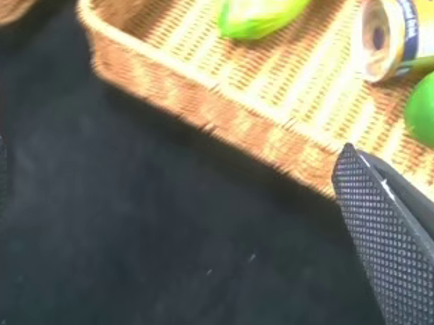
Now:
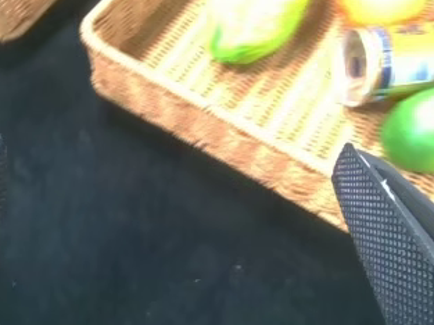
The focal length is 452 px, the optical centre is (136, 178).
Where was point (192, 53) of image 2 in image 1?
[198, 31]
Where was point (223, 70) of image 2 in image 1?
[232, 47]
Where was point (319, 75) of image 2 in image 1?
[337, 49]
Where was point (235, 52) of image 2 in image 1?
[244, 26]
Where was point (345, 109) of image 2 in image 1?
[367, 84]
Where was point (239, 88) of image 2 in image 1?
[249, 66]
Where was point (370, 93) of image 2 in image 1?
[394, 66]
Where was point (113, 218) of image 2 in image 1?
[118, 208]
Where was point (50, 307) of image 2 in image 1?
[54, 302]
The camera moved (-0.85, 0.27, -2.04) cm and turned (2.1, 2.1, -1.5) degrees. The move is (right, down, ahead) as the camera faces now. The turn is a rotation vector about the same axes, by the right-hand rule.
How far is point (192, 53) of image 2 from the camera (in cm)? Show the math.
Same point in image 1: (198, 31)
Lens distortion: small
With the camera's turn undone = (198, 31) rotated by (-2.1, -2.1, 1.5) degrees = (184, 51)
Disparity in x = 184 − 192 = -8 px, too small to triangulate
Estimated depth ≈ 43.5 cm
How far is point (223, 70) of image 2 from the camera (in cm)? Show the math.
Same point in image 1: (232, 47)
Lens distortion: small
With the camera's turn undone = (232, 47) rotated by (-2.1, -2.1, 1.5) degrees = (217, 68)
Disparity in x = 217 − 223 = -6 px, too small to triangulate
Estimated depth ≈ 42.6 cm
